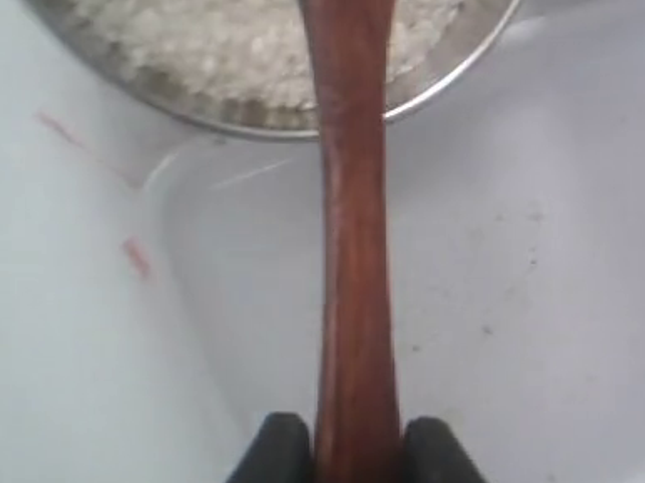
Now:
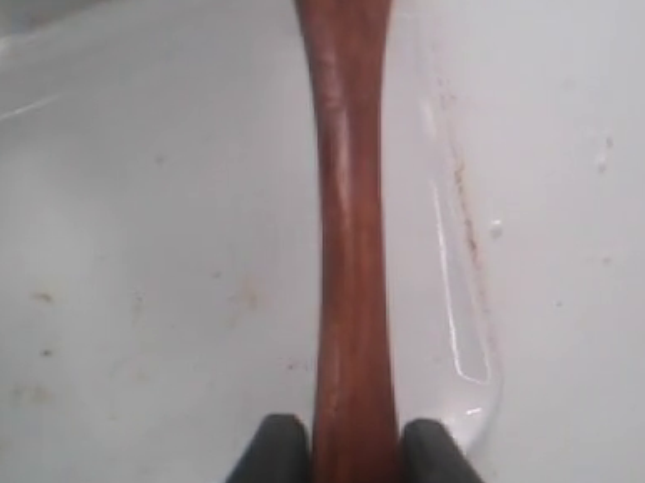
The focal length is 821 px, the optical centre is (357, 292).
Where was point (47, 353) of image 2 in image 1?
[530, 279]
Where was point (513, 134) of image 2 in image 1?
out of view
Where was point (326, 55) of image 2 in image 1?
moved
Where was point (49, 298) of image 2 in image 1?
[536, 234]
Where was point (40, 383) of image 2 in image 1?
[523, 302]
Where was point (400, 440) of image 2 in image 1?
on the gripper
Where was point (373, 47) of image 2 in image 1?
moved
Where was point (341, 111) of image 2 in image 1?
moved
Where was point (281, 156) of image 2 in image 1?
out of view
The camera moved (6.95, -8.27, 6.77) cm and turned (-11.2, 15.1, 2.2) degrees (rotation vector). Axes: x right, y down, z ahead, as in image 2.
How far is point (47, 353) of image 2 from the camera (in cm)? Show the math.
In image 1: (530, 279)
Lens distortion: small
Without the rotation = (530, 279) rotated by (11.2, -15.1, -2.2) degrees = (308, 114)
Shift in x = 308 − 47 = 261 px
Pixels from centre = 308 − 357 = -49 px
Depth = (focal length × move right − pixels from centre × move ahead) / shift = (821 × 6.95 − (-49) × 6.77) / 261 = (5705.95 − (-331.73)) / 261 = 6037.68 / 261 = 23.1 cm
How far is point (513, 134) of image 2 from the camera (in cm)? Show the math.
In image 1: out of view, so can't triangulate
Depth by eye ≈ 30.4 cm
